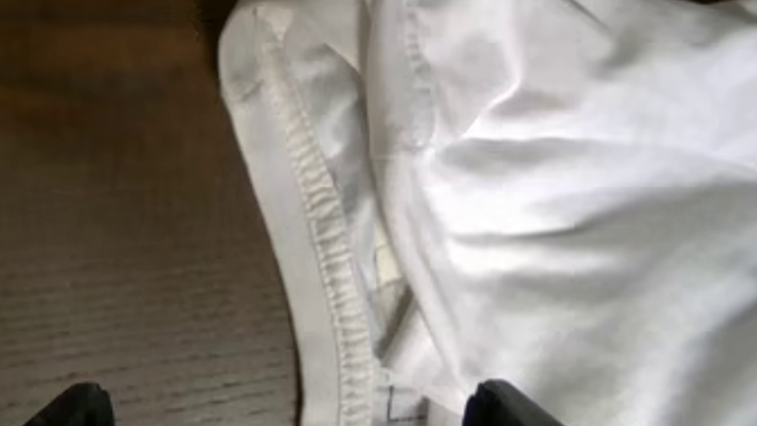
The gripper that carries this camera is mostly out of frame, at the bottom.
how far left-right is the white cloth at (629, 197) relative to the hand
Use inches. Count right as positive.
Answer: 4
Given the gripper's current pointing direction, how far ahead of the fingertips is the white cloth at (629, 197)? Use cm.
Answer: 12
